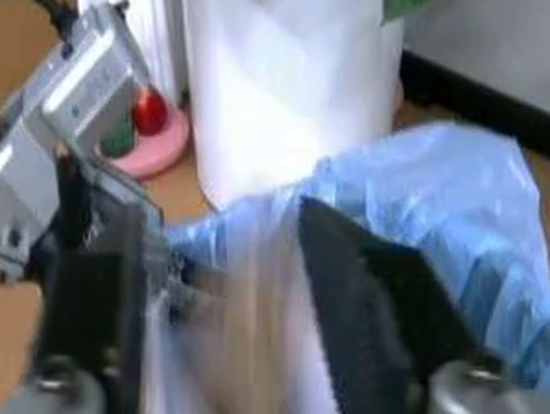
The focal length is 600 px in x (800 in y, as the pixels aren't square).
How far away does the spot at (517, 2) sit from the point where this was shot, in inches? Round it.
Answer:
45 inches.
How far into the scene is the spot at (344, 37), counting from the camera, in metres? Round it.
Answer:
0.88 metres.
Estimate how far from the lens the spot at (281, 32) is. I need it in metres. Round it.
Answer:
0.86 metres.
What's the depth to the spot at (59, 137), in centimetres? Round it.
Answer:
23 centimetres.
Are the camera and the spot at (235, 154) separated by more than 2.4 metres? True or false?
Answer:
False.
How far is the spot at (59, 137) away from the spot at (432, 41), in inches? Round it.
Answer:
46 inches.
